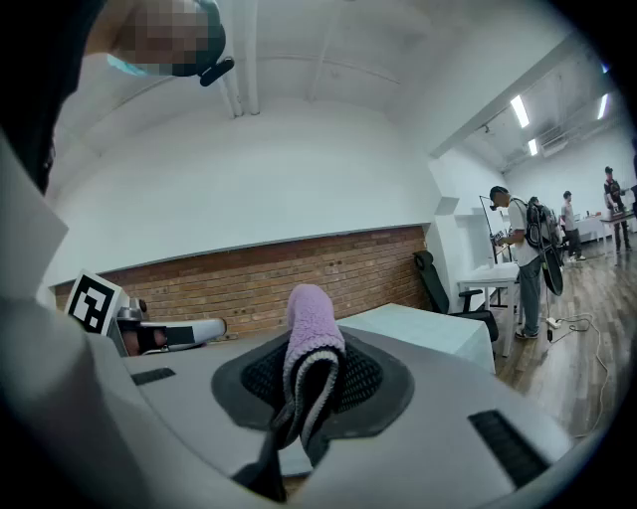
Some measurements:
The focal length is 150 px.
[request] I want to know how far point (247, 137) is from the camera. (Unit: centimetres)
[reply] Somewhere near 106.5 centimetres.
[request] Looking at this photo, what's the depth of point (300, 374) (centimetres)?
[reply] The camera is 6.9 centimetres from point (300, 374).
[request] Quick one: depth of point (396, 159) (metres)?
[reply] Somewhere near 1.389 metres.
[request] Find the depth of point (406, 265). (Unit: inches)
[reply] It's about 53.5 inches away.
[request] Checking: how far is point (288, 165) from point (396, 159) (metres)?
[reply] I get 1.183 metres.
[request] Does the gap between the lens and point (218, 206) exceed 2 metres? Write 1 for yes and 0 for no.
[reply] 0
